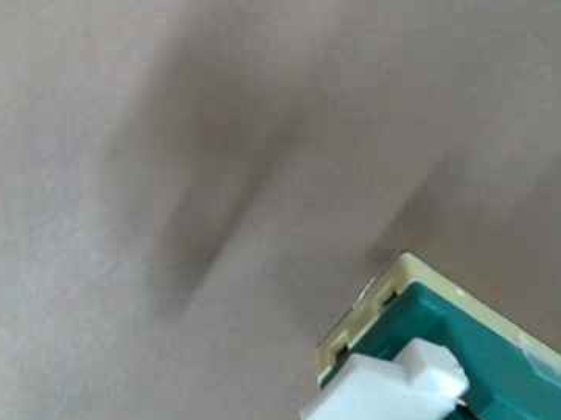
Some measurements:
Along the camera's viewing axis, the point at (491, 89) is 157 millimetres out.
Along the camera's viewing axis, the point at (255, 16) is 151 millimetres out.
Along the camera's viewing axis, the point at (64, 112) is 163 millimetres out.
Along the camera's viewing axis, the point at (341, 215) is 172 millimetres out.
Along the camera's viewing axis, the point at (547, 268) is 177 millimetres out.
Along the camera's viewing axis, the point at (532, 210) is 170 millimetres out.
The real-world distance between the point at (255, 16) and the point at (64, 112) is approximately 58 millimetres.
